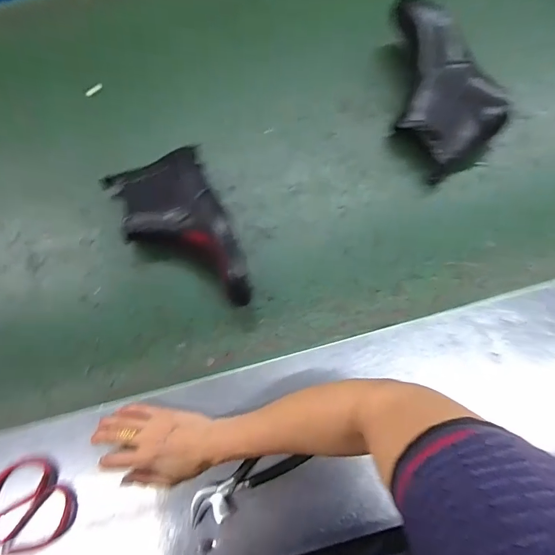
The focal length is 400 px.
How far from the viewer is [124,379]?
53.5 cm

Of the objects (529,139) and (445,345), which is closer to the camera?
(445,345)

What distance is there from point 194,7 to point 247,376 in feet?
2.338

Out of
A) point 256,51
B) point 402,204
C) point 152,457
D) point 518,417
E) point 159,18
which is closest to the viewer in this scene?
point 152,457

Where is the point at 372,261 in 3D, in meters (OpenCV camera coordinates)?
(0.137, -0.020, 0.596)

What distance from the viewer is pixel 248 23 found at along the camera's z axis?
86.1 centimetres

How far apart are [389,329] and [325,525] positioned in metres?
0.253

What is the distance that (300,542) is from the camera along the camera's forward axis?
0.437 meters

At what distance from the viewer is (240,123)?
3.042 ft

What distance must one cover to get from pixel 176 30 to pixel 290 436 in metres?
0.782

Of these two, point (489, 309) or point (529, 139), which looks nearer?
point (489, 309)

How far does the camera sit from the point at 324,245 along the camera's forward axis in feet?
1.985

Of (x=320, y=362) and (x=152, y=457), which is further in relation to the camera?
(x=320, y=362)

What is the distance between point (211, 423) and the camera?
447 millimetres

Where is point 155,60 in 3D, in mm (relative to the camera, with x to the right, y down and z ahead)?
(-235, -409, 808)

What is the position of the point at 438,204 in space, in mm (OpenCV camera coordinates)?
(242, -106, 633)

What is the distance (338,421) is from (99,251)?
441mm

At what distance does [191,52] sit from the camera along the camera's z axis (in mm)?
836

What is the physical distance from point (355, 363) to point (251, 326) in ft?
0.491

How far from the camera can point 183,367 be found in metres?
0.533

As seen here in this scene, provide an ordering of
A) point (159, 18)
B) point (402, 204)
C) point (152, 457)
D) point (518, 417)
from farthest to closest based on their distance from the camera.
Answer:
point (159, 18), point (402, 204), point (518, 417), point (152, 457)

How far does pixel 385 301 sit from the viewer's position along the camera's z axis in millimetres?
576

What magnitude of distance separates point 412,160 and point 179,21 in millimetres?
520
